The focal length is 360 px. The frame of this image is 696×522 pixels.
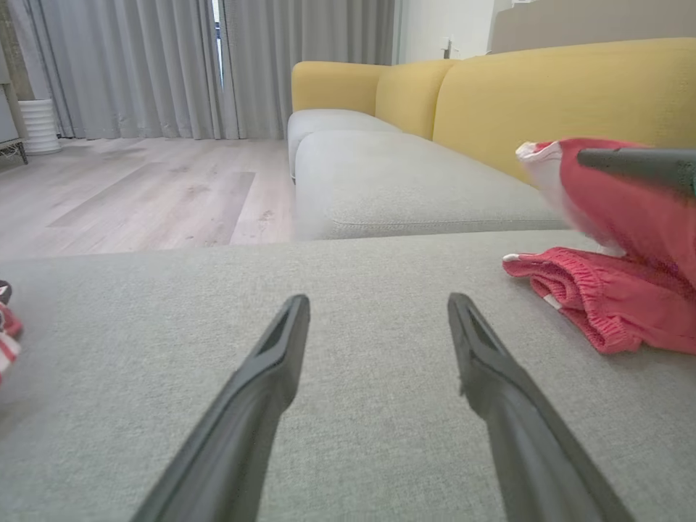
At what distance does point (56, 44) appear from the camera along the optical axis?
2993 mm

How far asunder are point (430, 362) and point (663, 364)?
0.171 m

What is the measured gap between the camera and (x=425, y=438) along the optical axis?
0.602ft

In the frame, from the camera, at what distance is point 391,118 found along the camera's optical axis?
2.171 meters

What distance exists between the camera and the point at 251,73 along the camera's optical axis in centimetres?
328.7

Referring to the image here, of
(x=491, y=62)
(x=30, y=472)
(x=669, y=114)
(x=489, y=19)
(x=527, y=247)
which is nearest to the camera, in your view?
(x=30, y=472)

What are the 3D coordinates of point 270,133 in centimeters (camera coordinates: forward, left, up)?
(351.4, 73.3, 122.8)

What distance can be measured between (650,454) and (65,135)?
4261mm

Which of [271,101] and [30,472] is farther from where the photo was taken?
[271,101]

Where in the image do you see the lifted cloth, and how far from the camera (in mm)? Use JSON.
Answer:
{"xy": [638, 304], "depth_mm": 228}

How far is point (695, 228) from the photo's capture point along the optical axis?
0.672 ft

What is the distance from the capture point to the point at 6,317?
253 mm

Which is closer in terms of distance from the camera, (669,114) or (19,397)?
(19,397)

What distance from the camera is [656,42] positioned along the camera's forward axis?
0.625m

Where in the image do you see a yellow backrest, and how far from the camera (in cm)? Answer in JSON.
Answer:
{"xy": [600, 88], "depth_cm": 69.1}

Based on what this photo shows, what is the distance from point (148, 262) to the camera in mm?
374

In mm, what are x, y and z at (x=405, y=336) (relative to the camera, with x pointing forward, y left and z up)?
(253, -42, -55)

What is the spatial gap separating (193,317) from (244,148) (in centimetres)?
303.8

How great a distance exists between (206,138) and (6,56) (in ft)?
4.593
